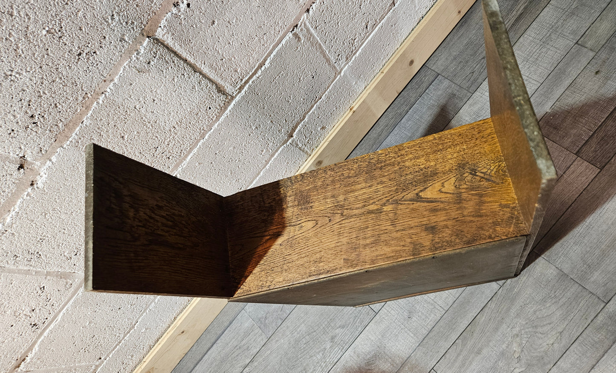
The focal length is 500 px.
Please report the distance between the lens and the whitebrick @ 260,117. That's 105.5 cm.
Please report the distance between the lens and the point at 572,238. That's 104.1 cm.
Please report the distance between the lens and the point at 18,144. That's 78.8 cm.
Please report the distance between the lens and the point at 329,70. That's 111.3 cm.
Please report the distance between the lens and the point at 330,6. That's 102.0 cm.
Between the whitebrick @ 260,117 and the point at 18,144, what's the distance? My estimate is 45.5 cm.
